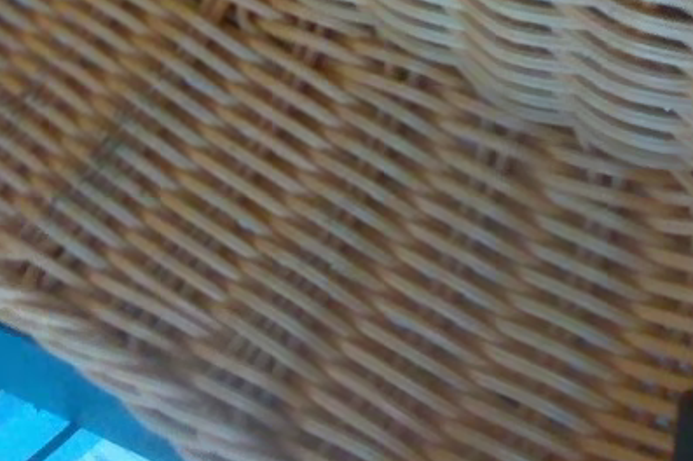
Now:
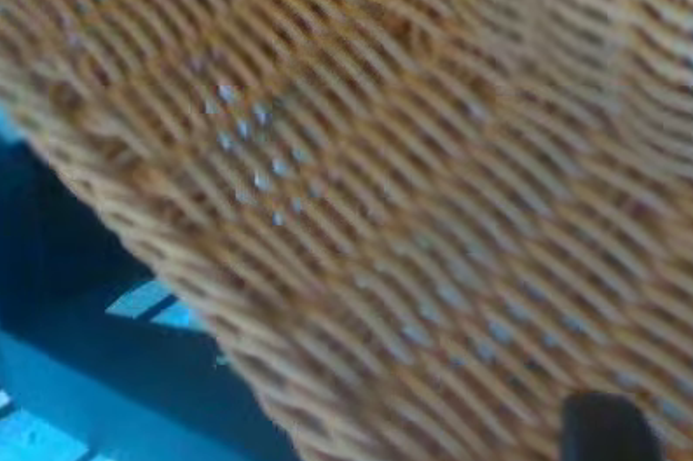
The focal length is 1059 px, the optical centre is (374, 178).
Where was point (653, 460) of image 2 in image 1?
on the gripper
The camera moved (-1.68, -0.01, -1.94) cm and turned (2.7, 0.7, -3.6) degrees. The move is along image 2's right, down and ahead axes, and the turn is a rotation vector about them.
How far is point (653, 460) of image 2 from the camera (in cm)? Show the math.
In image 1: it moves with the camera, so can't triangulate
Depth ≈ 10.5 cm
